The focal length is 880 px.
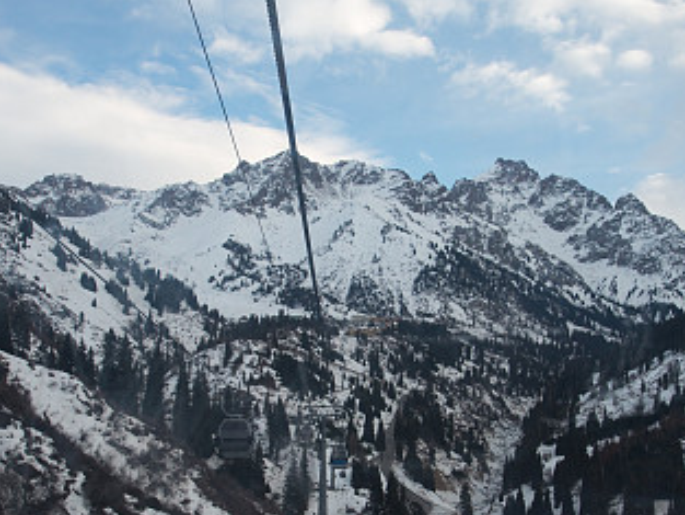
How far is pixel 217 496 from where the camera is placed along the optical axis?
38340 millimetres

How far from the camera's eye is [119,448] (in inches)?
1450

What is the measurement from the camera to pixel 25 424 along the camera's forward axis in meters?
31.2

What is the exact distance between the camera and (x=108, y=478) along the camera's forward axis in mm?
31634

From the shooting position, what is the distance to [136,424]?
43.3 metres

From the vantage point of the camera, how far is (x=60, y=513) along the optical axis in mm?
27667
